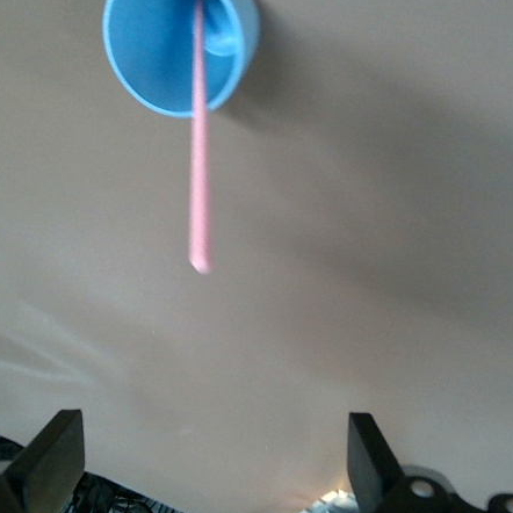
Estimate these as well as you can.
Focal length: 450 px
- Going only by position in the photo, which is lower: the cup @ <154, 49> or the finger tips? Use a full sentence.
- The finger tips are lower in the photo.
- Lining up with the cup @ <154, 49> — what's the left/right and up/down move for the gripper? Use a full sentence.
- The lateral and vertical move bringing the gripper in line with the cup @ <154, 49> is 2.0 in left and 7.2 in up.
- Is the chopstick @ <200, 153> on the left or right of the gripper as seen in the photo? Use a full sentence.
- To center on the chopstick @ <200, 153>, the arm must translate left.
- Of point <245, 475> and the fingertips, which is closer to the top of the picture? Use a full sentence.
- The fingertips are nearer the top of the picture than point <245, 475>.
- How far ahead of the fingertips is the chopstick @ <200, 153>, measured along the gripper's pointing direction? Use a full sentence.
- Ignoring sideways offset, the chopstick @ <200, 153> is ahead of the fingertips along the tool axis by 3.7 in.
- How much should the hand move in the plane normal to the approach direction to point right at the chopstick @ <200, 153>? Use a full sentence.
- The in-plane displacement from the gripper axis to the chopstick @ <200, 153> amounts to 0.6 in left and 4.2 in up.
